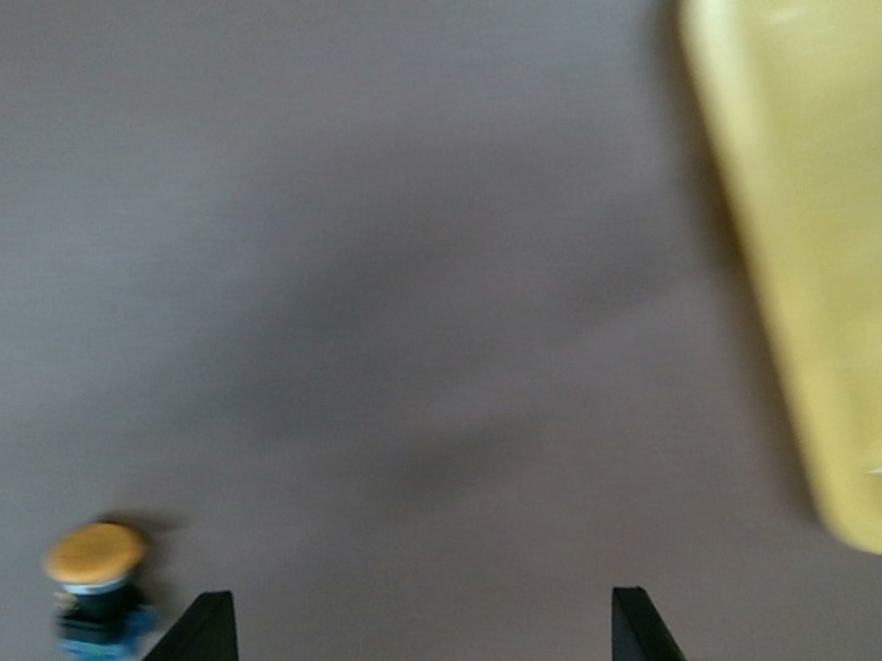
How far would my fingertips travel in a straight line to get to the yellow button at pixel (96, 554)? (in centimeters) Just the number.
22.4
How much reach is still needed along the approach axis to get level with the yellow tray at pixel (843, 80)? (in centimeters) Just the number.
8.1
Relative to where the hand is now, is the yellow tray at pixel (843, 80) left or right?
right
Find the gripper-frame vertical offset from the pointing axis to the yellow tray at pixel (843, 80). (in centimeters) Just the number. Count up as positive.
15.5
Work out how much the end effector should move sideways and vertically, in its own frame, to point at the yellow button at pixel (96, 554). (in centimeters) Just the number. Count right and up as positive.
[-16.7, -4.7]
